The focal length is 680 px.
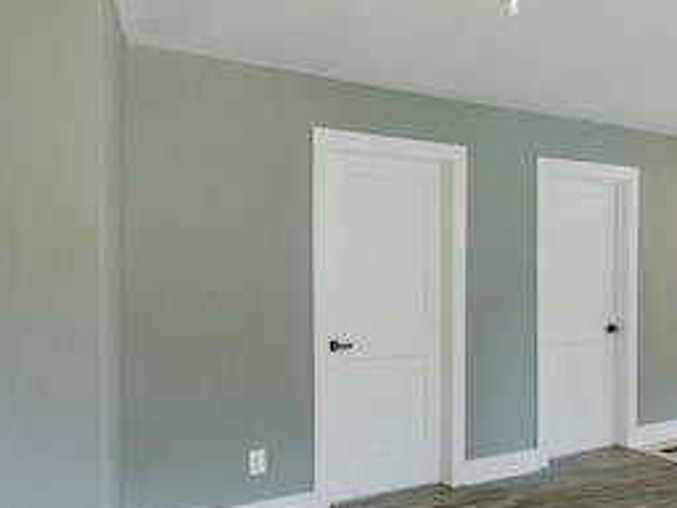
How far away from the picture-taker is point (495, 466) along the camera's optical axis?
417 cm

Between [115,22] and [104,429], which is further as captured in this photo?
[115,22]

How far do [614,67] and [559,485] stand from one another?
2.49 meters

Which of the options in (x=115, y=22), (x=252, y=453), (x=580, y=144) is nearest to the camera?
(x=115, y=22)

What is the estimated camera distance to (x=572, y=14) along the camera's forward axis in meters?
2.71

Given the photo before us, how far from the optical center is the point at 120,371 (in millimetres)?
3188

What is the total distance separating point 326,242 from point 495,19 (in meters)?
1.51

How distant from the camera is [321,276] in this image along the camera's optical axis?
3732 millimetres

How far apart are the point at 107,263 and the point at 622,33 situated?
7.64 feet

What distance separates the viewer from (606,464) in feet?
14.2

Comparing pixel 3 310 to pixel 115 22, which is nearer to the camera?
pixel 3 310

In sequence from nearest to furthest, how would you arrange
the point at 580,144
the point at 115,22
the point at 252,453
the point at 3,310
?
the point at 3,310
the point at 115,22
the point at 252,453
the point at 580,144

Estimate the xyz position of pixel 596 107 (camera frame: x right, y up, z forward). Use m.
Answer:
(1.70, 0.95, 4.21)

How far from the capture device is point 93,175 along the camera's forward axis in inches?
96.2

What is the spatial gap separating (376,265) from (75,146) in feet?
6.45

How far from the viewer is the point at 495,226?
13.9 feet

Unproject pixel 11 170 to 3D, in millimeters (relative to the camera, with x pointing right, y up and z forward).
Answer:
(-1002, 257, 2392)

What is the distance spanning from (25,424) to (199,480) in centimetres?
126

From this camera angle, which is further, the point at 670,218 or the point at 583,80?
the point at 670,218

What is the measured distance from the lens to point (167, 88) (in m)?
3.48

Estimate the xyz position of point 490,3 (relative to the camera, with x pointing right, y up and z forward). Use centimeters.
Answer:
(63, 99, 266)

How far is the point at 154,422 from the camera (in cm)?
337

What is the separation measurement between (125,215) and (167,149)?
38cm
